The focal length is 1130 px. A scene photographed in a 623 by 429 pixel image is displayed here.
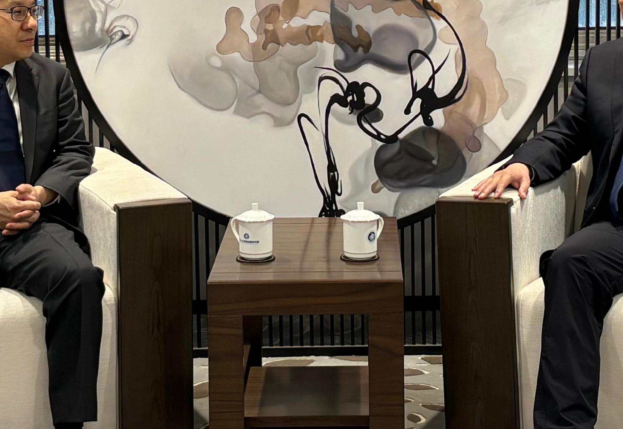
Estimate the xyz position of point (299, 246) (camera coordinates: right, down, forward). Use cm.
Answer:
(-3, 8, 275)

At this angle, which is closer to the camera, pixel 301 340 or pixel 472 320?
pixel 472 320

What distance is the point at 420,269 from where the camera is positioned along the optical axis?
355 centimetres

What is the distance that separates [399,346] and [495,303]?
0.92ft

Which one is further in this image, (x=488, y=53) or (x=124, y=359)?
(x=488, y=53)

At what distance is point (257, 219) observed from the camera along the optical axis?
2.56 meters

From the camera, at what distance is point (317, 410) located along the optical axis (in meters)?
2.65

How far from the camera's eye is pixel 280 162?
3420 millimetres

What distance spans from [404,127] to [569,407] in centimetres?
121

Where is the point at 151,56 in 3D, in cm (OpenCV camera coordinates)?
(-48, -47, 336)

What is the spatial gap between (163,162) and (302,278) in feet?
3.57

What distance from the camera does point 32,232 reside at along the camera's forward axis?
272cm

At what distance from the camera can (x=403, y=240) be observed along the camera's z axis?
11.5 ft

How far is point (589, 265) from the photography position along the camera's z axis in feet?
8.21

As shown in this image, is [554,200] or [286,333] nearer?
[554,200]

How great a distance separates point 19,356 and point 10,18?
32.0 inches

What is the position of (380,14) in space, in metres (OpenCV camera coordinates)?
(0.21, -0.60, 3.35)

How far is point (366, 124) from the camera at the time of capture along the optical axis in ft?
11.2

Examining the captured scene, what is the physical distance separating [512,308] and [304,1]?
121cm

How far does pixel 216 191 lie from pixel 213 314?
39.7 inches

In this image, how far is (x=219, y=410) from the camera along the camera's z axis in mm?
2524
